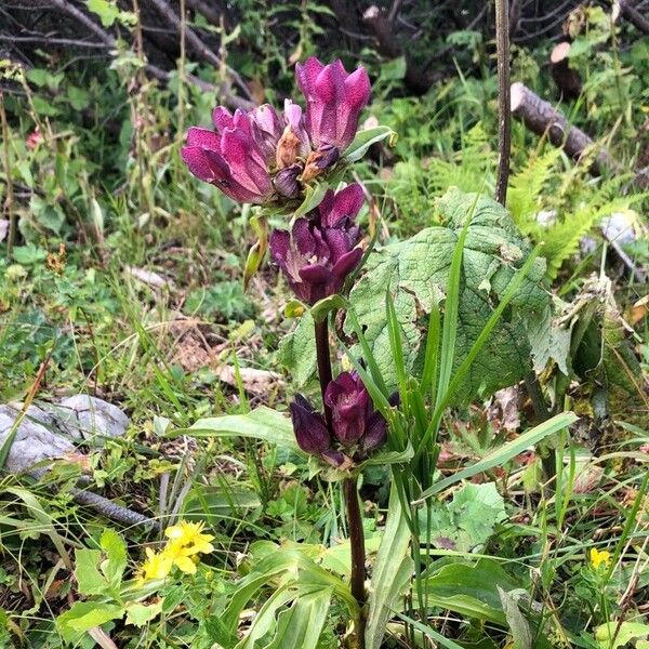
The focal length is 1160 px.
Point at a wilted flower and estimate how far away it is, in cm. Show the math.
Location: (282, 140)
Opposite edges: (200, 179), (369, 88)
Apparent span = √((369 − 200)² + (179 − 88)²) = 192 px
True span ≈ 12.7 cm
Depth = focal length × true span ÷ apparent span = 1160 × 12.7 ÷ 192 = 76.7 cm
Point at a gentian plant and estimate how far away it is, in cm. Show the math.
Location: (306, 243)
Opposite edges: (297, 66), (358, 637)
Apparent span = √((358 − 297)² + (637 − 66)²) = 574 px
True span ≈ 38.5 cm
Depth = focal length × true span ÷ apparent span = 1160 × 38.5 ÷ 574 = 77.8 cm
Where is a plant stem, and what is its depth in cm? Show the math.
Location: (347, 493)
Opposite edges: (321, 321), (363, 646)
Apparent span = √((363 − 321)² + (646 − 321)²) = 328 px
True span ≈ 23.6 cm
Depth = focal length × true span ÷ apparent span = 1160 × 23.6 ÷ 328 = 83.5 cm
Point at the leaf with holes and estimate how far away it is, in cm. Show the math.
Location: (476, 293)
Opposite edges: (366, 265), (539, 317)
Apparent span = √((539 − 366)² + (317 − 265)²) = 181 px
True span ≈ 14.2 cm
Depth = focal length × true span ÷ apparent span = 1160 × 14.2 ÷ 181 = 91.0 cm
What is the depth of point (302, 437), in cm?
80.9
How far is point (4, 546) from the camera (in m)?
0.981
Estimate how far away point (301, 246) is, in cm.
79.2
